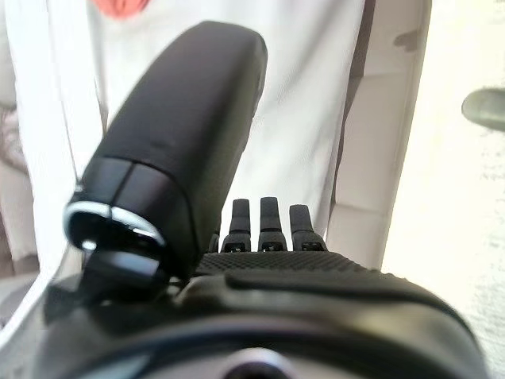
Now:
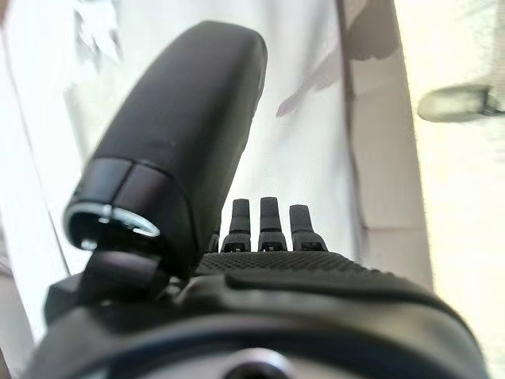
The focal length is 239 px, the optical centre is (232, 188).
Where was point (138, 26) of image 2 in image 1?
out of view
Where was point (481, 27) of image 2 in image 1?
out of view
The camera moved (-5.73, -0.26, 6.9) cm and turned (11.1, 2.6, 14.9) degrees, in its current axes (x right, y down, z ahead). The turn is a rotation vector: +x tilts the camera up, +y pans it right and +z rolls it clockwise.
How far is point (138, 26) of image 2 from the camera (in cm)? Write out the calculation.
In image 1: out of view, so can't triangulate
Estimated depth ≈ 37.5 cm
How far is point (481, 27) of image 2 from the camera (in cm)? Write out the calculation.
In image 1: out of view, so can't triangulate
Estimated depth ≈ 47.0 cm
